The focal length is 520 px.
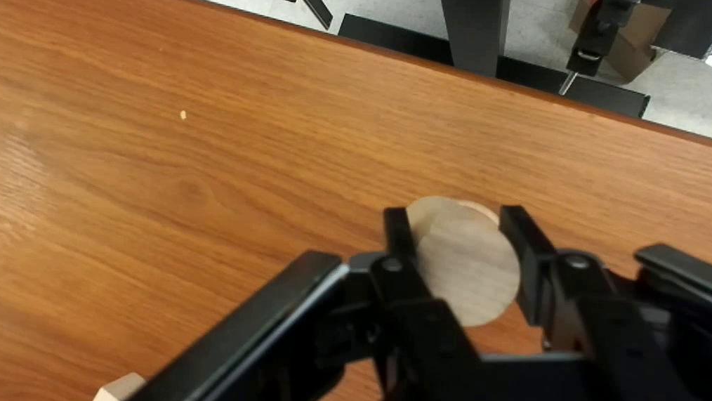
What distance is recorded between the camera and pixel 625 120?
0.910 feet

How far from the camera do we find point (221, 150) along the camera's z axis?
329mm

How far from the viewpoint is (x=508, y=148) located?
11.39 inches

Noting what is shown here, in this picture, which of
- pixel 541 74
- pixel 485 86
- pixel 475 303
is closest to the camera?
pixel 475 303

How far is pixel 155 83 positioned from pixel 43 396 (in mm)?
218

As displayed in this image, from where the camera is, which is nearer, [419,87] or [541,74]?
[419,87]

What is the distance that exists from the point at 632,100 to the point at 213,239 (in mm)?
944

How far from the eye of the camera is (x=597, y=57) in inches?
14.50

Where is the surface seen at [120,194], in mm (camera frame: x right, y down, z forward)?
(-154, -4, 344)

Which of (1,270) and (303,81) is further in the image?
(1,270)

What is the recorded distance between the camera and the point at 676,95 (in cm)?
100.1

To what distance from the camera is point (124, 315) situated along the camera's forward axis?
0.338 m

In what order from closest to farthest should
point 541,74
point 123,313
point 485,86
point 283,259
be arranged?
point 485,86 → point 283,259 → point 123,313 → point 541,74

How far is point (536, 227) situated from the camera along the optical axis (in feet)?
0.488

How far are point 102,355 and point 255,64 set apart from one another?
0.694ft

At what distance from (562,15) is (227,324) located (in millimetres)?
1085

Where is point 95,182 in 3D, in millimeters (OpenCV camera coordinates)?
(-173, -12, 348)

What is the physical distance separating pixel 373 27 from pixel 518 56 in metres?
0.305

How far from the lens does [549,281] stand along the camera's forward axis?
126mm

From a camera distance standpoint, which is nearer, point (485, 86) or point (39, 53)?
point (485, 86)

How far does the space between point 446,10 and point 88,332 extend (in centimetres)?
55.7

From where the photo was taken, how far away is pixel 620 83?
1.013 meters

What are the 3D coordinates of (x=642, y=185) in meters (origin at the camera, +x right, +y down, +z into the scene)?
(0.154, -0.008, 0.273)
